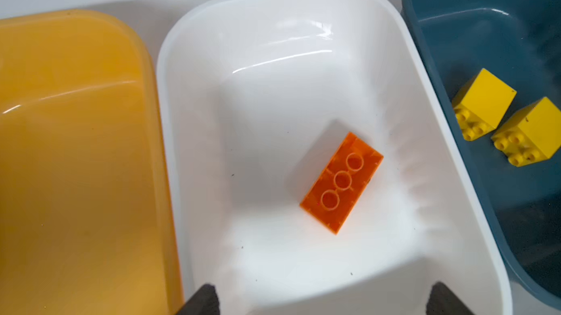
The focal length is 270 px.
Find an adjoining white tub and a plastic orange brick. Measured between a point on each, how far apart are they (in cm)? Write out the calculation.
Adjoining white tub: pixel (291, 66), depth ≈ 23.9 cm
Plastic orange brick: pixel (329, 202), depth ≈ 19.0 cm
Gap across the image ≈ 10.6 cm
Depth gap = 23.9 - 19.0 = 4.9 cm
Total distance = √(gap across the image² + depth gap²) = √(10.6² + 4.9²) = 11.7 cm
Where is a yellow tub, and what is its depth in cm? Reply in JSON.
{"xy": [57, 277], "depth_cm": 18.4}
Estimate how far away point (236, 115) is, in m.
0.224
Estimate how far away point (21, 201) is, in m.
0.194
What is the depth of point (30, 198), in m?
0.195
